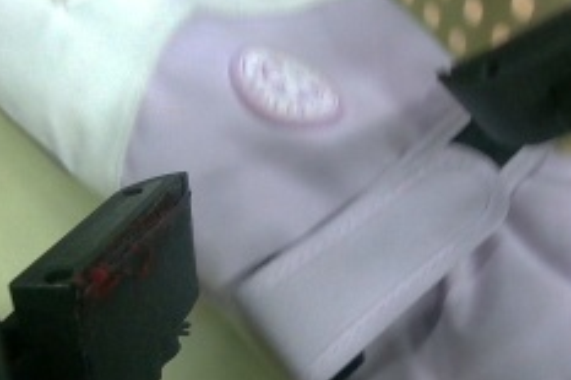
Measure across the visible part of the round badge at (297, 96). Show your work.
Physical size ≈ 2.9 cm
Edges: (232, 63), (337, 116)
Size in the image = √((337 − 232)² + (116 − 63)²) = 118 px
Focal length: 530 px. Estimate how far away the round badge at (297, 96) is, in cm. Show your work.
Depth = focal length × physical size / size in the image = 530 × 2.9 / 118 = 13.0 cm
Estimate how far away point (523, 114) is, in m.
0.10
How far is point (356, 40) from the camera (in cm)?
15.5
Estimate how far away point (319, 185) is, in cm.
12.9
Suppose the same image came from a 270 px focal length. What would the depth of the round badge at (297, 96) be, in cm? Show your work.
Depth = focal length × physical size / size in the image = 270 × 2.9 / 118 = 6.6 cm
